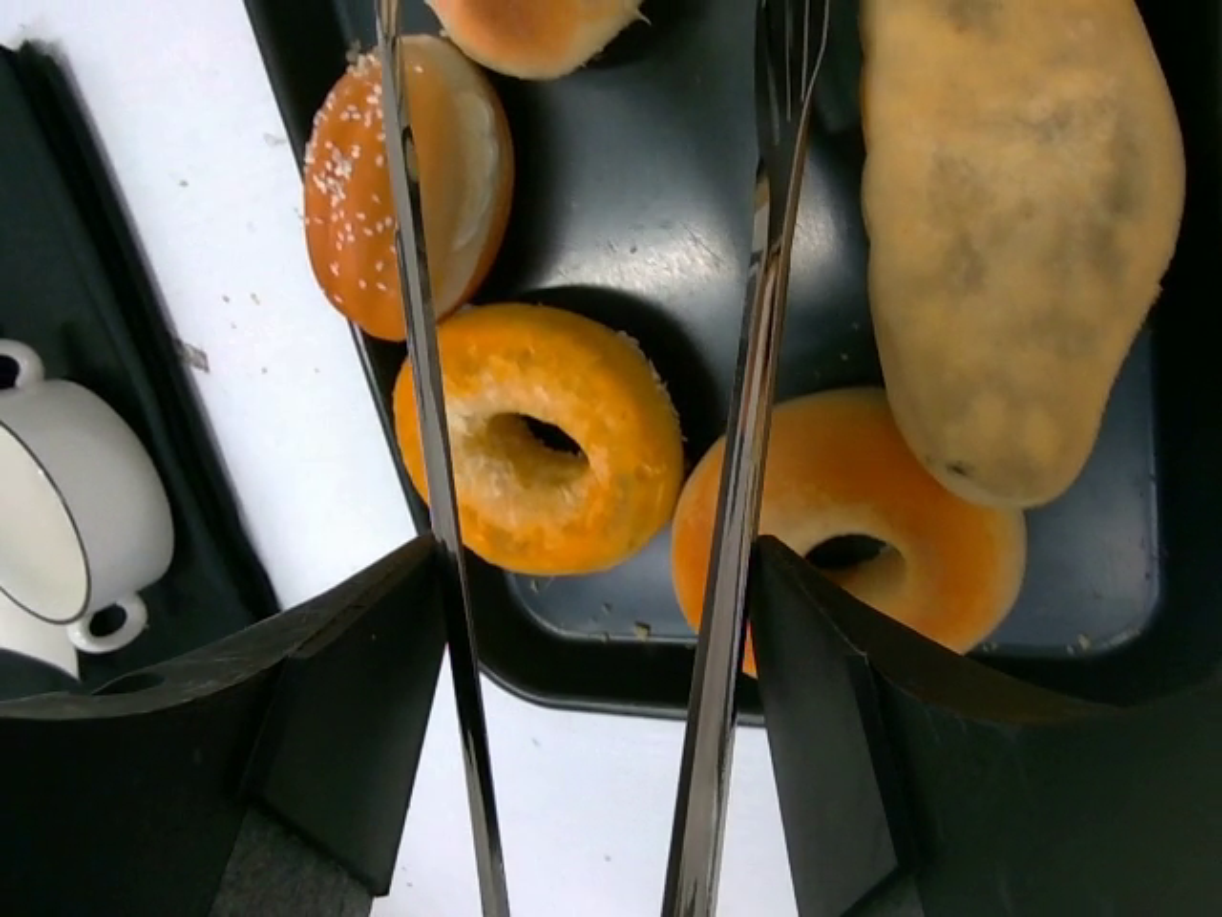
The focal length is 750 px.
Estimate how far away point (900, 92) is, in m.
0.148
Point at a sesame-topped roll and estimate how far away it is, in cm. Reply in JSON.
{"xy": [354, 201], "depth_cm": 19.5}
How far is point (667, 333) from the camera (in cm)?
22.8
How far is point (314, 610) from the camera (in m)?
0.102
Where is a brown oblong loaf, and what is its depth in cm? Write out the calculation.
Pixel: (1012, 230)
Opposite edges: (869, 255), (1173, 255)
Span in pixels = 1173 − 869 = 304 px
True span ≈ 5.7 cm
Depth = focal length × true span / span in pixels = 750 × 5.7 / 304 = 14.1 cm
